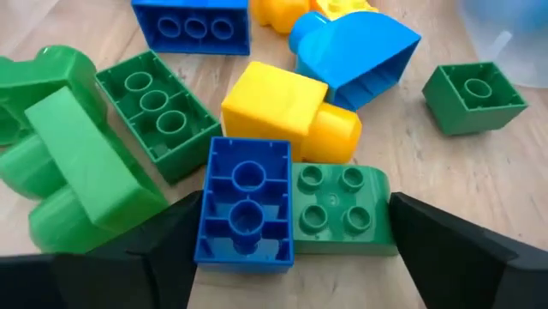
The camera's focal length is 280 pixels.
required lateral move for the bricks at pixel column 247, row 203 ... Left.
